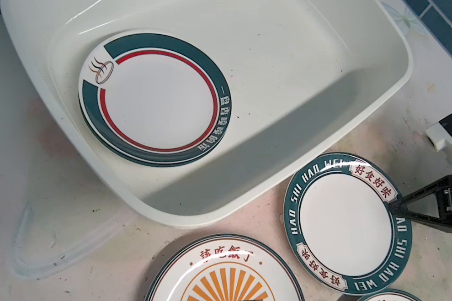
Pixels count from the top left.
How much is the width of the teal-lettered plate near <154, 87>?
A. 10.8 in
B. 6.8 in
B
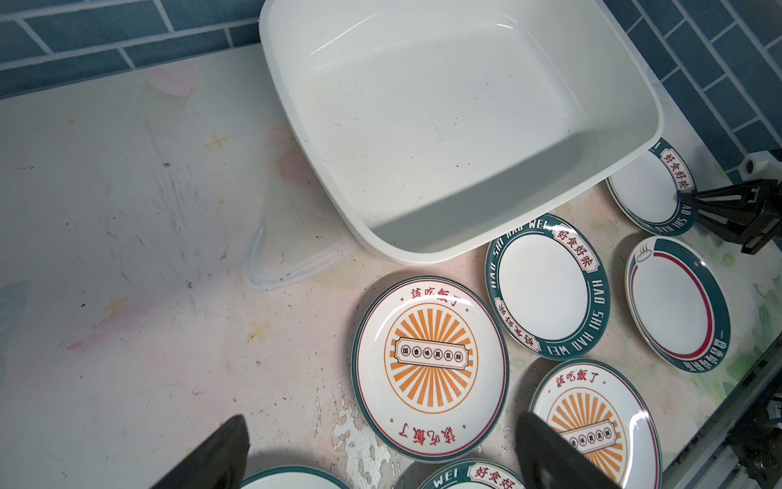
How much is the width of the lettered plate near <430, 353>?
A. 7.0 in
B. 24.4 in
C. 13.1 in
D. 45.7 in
A
